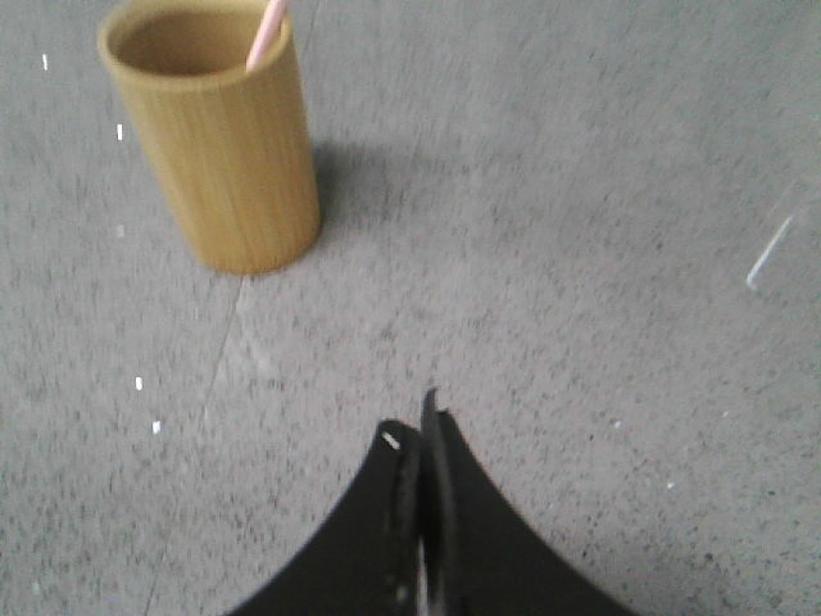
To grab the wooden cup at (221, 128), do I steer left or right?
left

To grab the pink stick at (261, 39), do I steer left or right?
left

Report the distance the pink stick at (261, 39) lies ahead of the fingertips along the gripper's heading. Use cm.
20.1

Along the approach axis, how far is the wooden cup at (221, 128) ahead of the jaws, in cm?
18.1

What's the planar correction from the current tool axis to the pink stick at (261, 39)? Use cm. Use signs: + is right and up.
(-6.8, 7.7)

